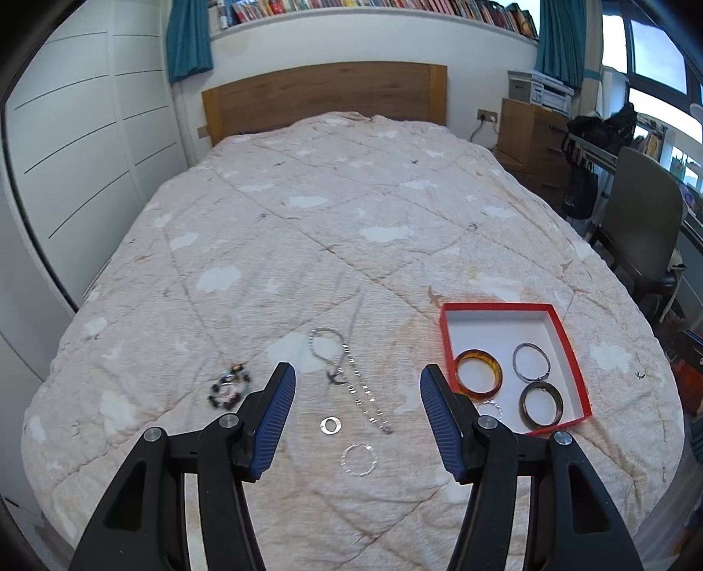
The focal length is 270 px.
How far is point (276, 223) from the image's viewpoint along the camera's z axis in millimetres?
643

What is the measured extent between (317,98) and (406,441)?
1.75 m

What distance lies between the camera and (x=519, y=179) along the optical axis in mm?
1403

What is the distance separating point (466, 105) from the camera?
4.666 feet

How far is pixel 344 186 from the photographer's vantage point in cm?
79.4

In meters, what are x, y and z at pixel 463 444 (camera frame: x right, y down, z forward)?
(0.033, 0.046, 0.064)

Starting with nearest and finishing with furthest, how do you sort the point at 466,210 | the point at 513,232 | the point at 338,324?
the point at 338,324
the point at 513,232
the point at 466,210

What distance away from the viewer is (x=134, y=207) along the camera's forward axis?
104.2cm

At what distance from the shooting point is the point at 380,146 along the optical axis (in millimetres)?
1054

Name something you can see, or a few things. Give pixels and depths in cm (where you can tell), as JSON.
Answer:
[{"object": "sparkly bracelet", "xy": [344, 459]}, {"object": "red box", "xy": [497, 305], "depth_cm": 37.3}, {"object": "silver bangle", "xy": [516, 358]}, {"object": "small flat ring", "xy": [325, 425]}, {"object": "dark bead bracelet", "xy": [215, 393]}, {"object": "chain necklace", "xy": [358, 386]}]

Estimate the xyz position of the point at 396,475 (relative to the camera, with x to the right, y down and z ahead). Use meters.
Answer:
(0.049, 0.207, 0.241)

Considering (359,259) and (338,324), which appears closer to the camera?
(338,324)

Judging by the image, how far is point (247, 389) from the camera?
0.33 meters

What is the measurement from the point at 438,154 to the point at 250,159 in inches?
32.14

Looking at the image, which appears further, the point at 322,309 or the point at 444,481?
the point at 322,309

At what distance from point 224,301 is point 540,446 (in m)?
0.49

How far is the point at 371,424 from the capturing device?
0.952 feet
